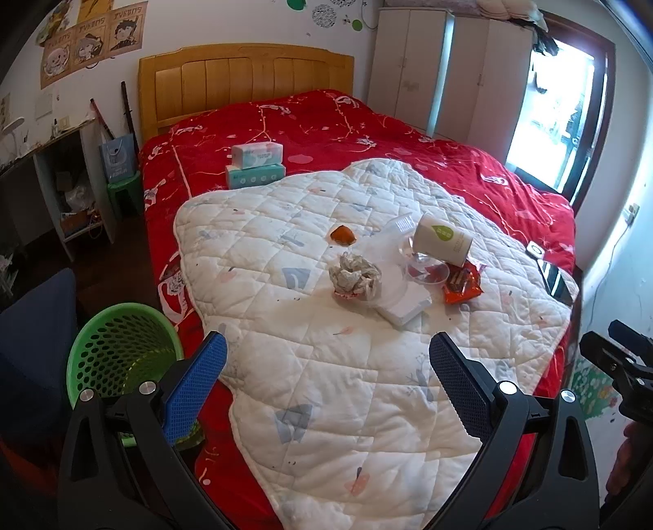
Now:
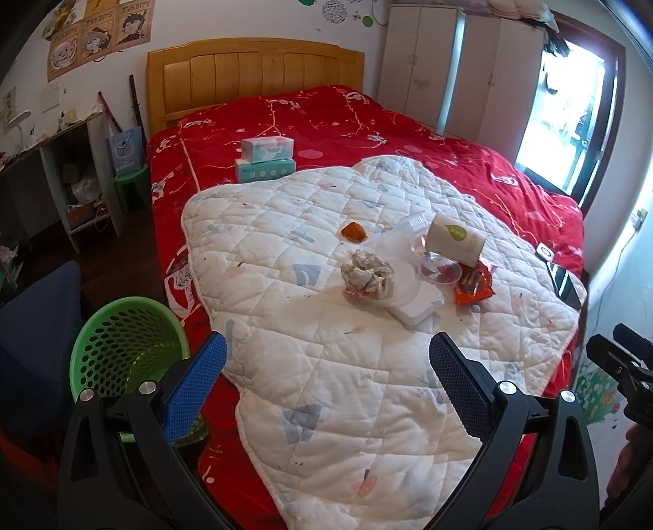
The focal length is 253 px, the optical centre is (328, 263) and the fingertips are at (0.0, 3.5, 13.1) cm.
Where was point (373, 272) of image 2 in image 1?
[360, 274]
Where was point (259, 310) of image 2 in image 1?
[250, 314]
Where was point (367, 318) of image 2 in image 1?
[356, 319]
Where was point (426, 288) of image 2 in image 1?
[414, 288]
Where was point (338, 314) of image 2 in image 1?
[327, 316]
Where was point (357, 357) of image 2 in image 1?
[347, 358]
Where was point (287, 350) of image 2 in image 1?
[278, 352]
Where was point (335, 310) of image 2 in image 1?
[325, 312]
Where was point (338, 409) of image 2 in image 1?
[329, 409]
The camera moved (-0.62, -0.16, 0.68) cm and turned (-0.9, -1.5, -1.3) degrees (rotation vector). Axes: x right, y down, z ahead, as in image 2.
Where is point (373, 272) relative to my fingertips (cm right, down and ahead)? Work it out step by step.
Match in image 1: (360, 274)
Lens distortion: small
With the camera's turn undone = (360, 274) rotated by (0.9, 1.5, 1.3) degrees = (367, 271)
Shift in x = 367 - 373 = -6 px, too small to triangulate
Estimated depth ≈ 30.8 cm
Right of the camera = (x - centre x) * depth / focal length = (373 - 328) * 30.8 / 253 = 5.5 cm
Down from the camera = (y - centre y) * depth / focal length = (272 - 263) * 30.8 / 253 = 1.1 cm
Offset = (right, down, depth) - fingertips = (5.5, 1.1, 30.8) - (0.0, 3.5, 13.1) = (5.5, -2.4, 17.7) cm
If I closed now, would that point be between the fingertips? no
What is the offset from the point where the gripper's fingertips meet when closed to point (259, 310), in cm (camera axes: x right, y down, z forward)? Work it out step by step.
Match in image 1: (250, 314)
Lens distortion: small
With the camera's turn undone = (250, 314) rotated by (0.9, 1.5, 1.3) degrees = (256, 308)
Shift in x = 256 - 259 = -3 px, too small to triangulate
Estimated depth ≈ 28.8 cm
Right of the camera ≈ -8.1 cm
Down from the camera ≈ 5.6 cm
Offset = (right, down, depth) - fingertips = (-8.1, 5.6, 28.8) - (0.0, 3.5, 13.1) = (-8.1, 2.1, 15.7) cm
If I closed now, would that point be between the fingertips? no
